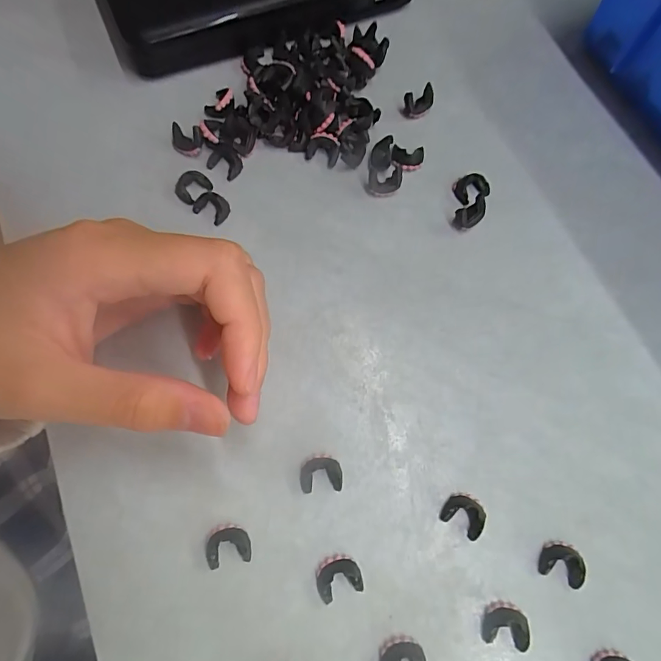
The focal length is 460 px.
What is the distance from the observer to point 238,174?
0.717 ft

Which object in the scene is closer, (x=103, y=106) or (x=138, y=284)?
(x=138, y=284)

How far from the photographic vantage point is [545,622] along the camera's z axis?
17.0cm

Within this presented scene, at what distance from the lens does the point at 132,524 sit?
0.17 metres

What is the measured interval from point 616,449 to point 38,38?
1.125ft

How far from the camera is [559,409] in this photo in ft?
0.63

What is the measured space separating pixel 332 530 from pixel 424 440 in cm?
5.0

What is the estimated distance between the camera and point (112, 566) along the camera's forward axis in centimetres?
16.8

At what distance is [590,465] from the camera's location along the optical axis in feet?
0.61

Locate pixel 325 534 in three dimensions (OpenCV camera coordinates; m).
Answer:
(-0.002, 0.077, 0.175)

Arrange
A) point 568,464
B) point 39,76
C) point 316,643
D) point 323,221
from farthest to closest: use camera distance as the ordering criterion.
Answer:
point 39,76
point 323,221
point 568,464
point 316,643

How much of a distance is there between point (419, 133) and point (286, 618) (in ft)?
0.72

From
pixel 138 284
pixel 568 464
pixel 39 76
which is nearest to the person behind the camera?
pixel 138 284

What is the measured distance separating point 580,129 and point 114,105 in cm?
23.3

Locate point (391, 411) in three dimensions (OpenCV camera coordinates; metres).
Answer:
(0.025, 0.033, 0.190)

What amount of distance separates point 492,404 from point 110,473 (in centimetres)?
15.4

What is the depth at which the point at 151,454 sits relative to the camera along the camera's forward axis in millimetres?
180

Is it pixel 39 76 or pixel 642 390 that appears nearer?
pixel 642 390

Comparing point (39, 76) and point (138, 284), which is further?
point (39, 76)

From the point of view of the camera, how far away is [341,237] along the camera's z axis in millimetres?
212

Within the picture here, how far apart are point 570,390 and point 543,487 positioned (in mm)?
42

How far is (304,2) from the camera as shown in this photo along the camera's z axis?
22.4cm

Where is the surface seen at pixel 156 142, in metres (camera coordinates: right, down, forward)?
(-0.083, -0.090, 0.222)
